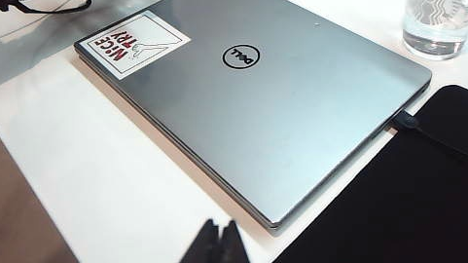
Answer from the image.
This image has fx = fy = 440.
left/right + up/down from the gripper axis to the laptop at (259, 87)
0.2 cm left, 16.3 cm down
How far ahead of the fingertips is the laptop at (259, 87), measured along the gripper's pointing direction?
approx. 29.9 cm
